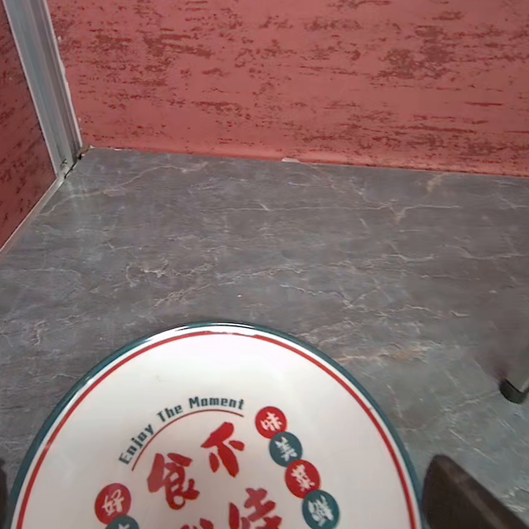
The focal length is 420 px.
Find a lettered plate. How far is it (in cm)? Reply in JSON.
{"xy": [217, 490], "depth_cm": 22.3}
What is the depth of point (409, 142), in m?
0.51
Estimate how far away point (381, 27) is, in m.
0.43
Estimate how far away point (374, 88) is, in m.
0.47
